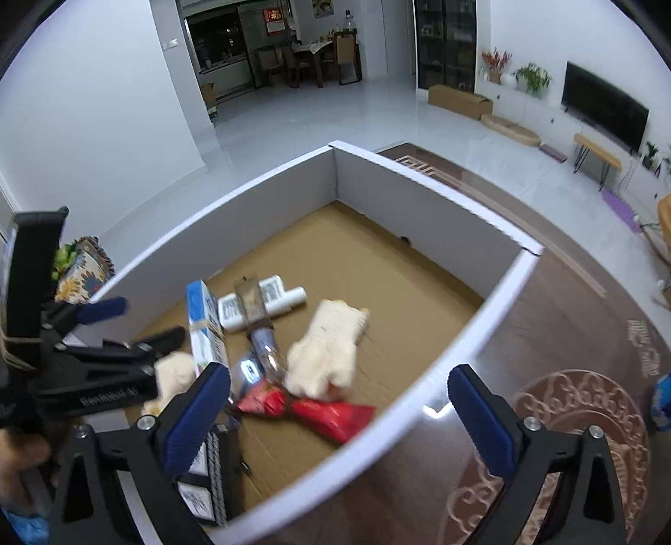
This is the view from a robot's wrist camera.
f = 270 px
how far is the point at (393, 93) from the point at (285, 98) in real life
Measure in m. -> 1.483 meters.
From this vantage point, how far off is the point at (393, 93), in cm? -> 280.6 centimeters.
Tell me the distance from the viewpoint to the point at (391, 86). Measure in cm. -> 308.8 centimeters.
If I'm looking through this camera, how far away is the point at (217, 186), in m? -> 1.697 meters.
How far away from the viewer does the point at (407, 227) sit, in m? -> 0.312 meters.
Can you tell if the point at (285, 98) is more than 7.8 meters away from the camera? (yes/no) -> No.
